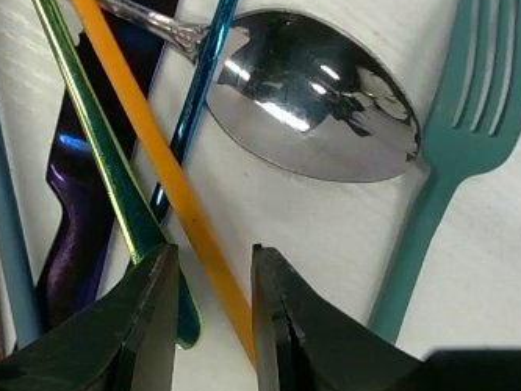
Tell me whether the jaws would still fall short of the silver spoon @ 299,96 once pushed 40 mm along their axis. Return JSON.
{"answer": false}
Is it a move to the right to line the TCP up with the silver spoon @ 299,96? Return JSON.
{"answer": true}
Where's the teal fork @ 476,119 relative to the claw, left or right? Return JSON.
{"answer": "right"}
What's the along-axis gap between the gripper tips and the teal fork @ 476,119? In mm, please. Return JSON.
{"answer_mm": 28}
